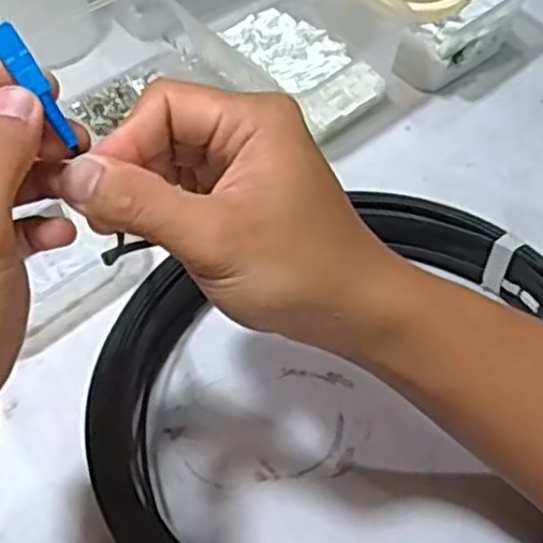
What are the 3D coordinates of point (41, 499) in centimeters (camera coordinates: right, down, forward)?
(-12.3, 12.2, 42.1)

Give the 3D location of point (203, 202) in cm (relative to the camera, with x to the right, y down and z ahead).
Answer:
(-2.3, -2.4, 26.8)

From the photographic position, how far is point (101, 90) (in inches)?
23.93

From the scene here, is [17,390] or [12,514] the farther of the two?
[17,390]

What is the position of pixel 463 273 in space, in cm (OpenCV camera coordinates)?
(12.1, 0.1, 48.0)

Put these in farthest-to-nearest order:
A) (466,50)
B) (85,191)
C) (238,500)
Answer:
(466,50)
(238,500)
(85,191)

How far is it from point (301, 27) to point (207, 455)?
367 millimetres

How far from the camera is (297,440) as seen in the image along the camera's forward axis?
1.410 feet

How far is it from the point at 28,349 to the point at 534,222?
13.27 inches

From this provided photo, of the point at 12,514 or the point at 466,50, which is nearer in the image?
the point at 12,514

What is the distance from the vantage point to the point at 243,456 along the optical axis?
0.427 meters

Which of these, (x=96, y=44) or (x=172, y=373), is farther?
(x=96, y=44)

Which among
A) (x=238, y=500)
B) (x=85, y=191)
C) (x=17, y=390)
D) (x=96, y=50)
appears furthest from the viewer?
(x=96, y=50)

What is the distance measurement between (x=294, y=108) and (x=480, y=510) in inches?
9.17

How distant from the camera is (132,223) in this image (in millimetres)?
267

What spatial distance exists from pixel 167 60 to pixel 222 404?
0.306 meters

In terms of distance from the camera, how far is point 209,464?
0.425m

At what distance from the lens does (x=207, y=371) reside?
462mm

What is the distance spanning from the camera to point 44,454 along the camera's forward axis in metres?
0.439

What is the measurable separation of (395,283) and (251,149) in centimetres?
7.4

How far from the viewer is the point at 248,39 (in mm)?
620

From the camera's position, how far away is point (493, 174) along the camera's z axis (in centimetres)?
54.3

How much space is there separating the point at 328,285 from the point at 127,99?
0.370 m
